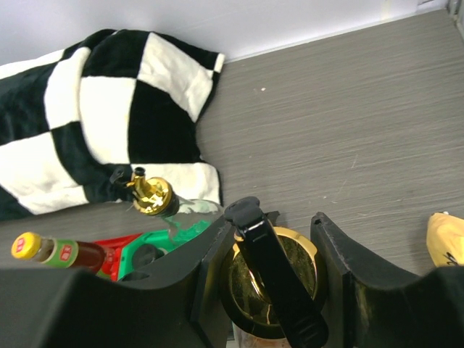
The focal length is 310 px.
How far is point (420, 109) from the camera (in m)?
0.544
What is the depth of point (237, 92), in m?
0.674
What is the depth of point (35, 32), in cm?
66.4
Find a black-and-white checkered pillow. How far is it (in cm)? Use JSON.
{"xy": [90, 109], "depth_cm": 50.0}
